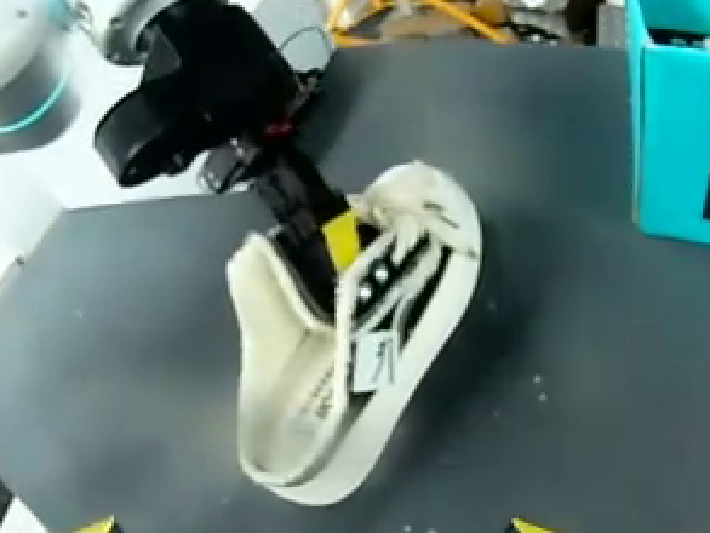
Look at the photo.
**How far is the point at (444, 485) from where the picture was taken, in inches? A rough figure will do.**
11 inches

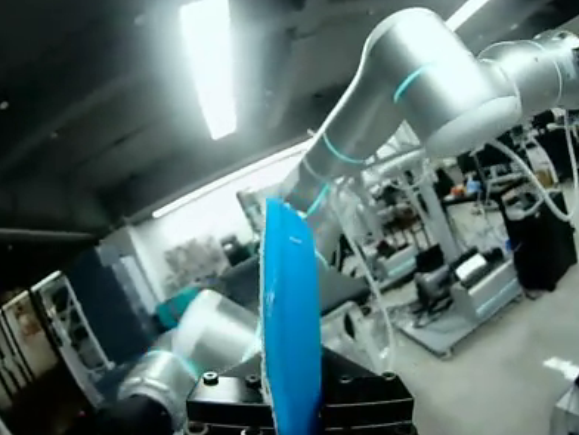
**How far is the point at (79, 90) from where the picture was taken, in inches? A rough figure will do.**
93 inches

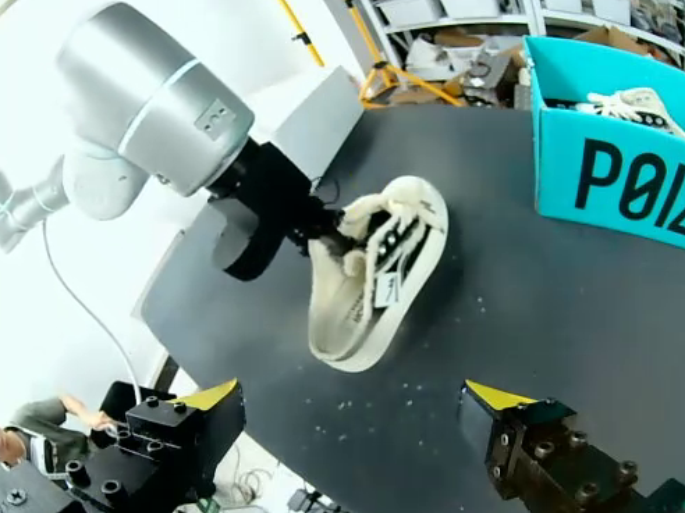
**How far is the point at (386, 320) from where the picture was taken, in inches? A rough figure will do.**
11 inches

